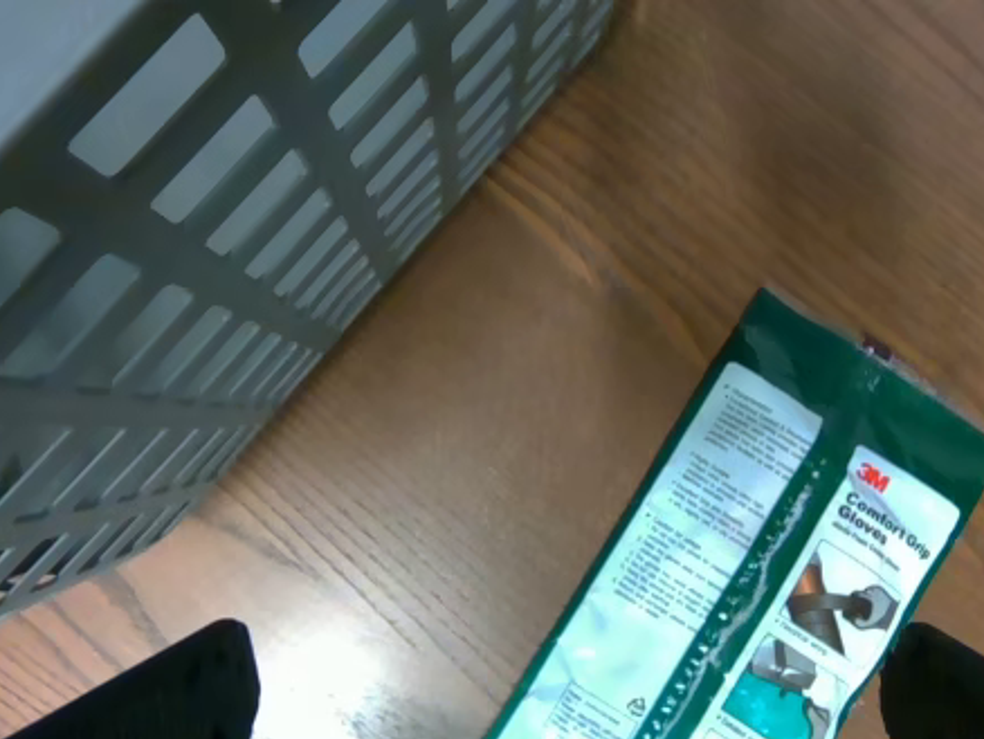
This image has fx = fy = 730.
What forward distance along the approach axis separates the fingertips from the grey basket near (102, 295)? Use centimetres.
~5.0 centimetres

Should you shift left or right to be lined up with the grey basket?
left

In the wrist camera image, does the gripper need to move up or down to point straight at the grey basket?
up

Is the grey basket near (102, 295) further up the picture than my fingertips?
yes

